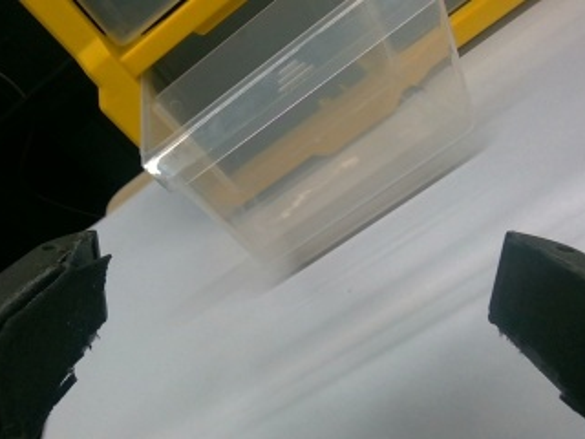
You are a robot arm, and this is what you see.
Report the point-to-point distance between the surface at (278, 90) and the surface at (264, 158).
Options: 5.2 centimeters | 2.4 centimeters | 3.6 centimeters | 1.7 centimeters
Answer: 3.6 centimeters
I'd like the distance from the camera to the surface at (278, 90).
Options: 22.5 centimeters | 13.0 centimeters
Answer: 13.0 centimeters
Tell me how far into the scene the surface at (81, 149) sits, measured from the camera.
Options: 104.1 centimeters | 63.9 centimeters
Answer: 104.1 centimeters
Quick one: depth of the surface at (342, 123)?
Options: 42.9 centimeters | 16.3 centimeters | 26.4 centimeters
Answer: 16.3 centimeters
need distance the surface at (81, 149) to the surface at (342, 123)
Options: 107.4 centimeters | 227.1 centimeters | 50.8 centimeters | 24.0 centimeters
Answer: 107.4 centimeters
